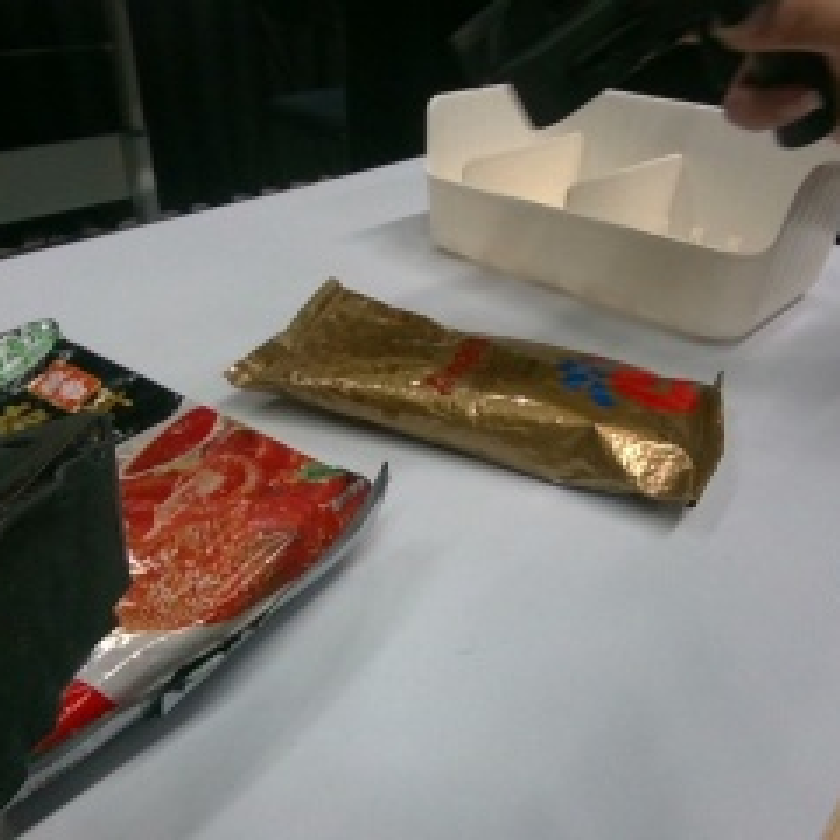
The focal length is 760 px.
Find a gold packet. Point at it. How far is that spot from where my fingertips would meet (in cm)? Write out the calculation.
Where the fingertips would meet: at (481, 471), depth ≈ 11.4 cm
Gold packet: at (558, 411), depth ≈ 29.2 cm
Forward = object depth - fingertip depth = 29.2 - 11.4 = 17.8 cm
Right of the fingertips ≈ 4.5 cm
Down from the fingertips ≈ -1.1 cm
Distance = √(forward² + right² + down²) = √(17.8² + 4.5² + (-1.1)²) = 18.4 cm
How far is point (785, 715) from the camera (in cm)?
20.8
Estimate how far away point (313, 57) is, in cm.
233.5
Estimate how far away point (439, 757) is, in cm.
19.5
